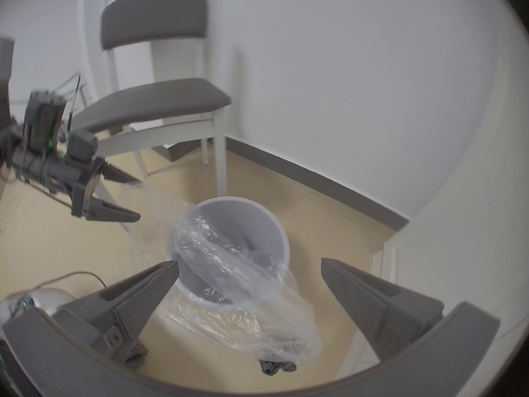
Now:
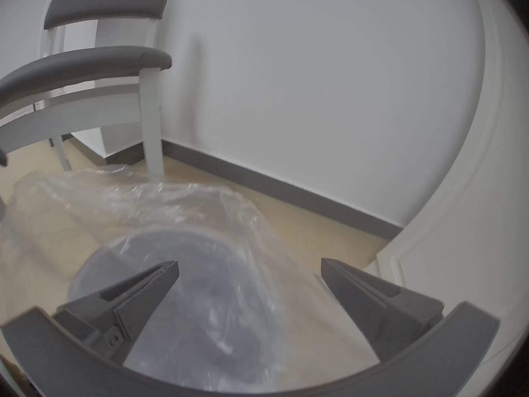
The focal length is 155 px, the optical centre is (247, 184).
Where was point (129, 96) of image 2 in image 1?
[207, 124]
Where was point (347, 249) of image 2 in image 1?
[361, 235]
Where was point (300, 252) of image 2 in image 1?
[319, 231]
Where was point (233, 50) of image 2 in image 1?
[271, 61]
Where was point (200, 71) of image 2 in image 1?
[244, 77]
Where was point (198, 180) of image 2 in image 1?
[243, 167]
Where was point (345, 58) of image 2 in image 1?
[367, 67]
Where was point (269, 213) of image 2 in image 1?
[299, 197]
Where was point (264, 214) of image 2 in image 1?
[294, 198]
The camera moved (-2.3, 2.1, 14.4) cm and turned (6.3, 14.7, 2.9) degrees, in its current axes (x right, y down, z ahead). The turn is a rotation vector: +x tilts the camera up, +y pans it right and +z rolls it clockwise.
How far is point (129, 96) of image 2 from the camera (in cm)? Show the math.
In image 1: (207, 124)
Lens distortion: too large to triangulate
Depth ≈ 14.7 cm
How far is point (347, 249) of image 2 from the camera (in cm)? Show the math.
In image 1: (361, 235)
Lens distortion: too large to triangulate
Depth ≈ 49.0 cm
